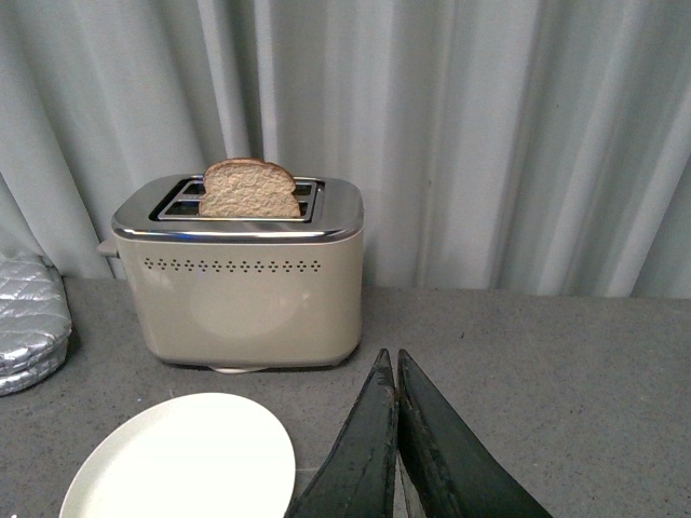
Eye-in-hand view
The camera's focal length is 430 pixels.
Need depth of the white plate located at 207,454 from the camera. I'd say 40.0 cm.
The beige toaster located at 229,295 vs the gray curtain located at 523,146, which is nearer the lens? The beige toaster is nearer.
